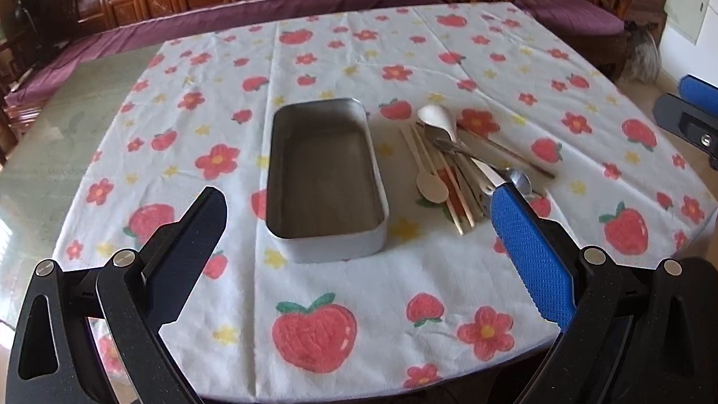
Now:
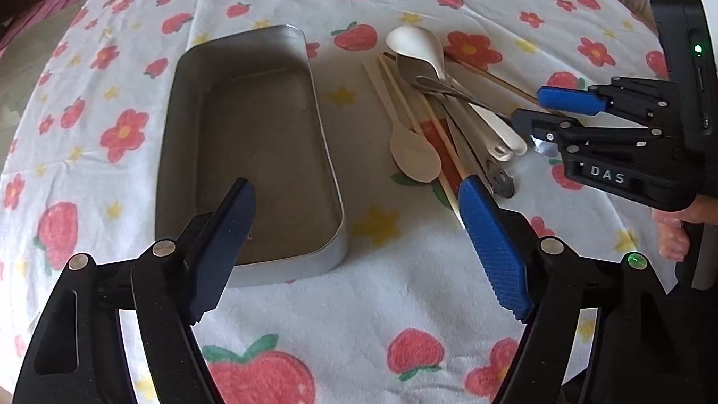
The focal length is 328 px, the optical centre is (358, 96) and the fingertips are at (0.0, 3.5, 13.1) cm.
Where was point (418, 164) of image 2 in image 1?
[434, 193]
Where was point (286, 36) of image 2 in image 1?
[350, 106]
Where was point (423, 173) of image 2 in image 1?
[437, 198]
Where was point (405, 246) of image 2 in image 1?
[422, 243]
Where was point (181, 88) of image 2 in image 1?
[275, 134]
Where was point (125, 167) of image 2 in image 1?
[221, 184]
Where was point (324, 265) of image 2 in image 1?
[370, 248]
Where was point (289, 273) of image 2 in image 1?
[346, 253]
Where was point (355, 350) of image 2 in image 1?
[386, 306]
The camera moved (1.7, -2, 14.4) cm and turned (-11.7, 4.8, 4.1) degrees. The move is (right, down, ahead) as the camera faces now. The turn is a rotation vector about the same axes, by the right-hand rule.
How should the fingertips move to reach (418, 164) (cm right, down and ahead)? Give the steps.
In image 1: (434, 193)
Lens distortion: too large to triangulate
Depth ≈ 23.4 cm
Right of the camera ≈ 4.4 cm
Down from the camera ≈ 5.0 cm
Offset = (right, down, depth) − fingertips = (4.4, 5.0, 23.4) − (0.0, 3.5, 13.1) = (4.4, 1.5, 10.3) cm
Between the fingers? no
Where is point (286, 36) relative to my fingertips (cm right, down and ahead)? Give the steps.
In image 1: (350, 106)
Lens distortion: too large to triangulate
Depth ≈ 29.8 cm
Right of the camera ≈ -6.7 cm
Down from the camera ≈ -5.5 cm
Offset = (right, down, depth) − fingertips = (-6.7, -5.5, 29.8) − (0.0, 3.5, 13.1) = (-6.7, -9.0, 16.7) cm
Between the fingers? no
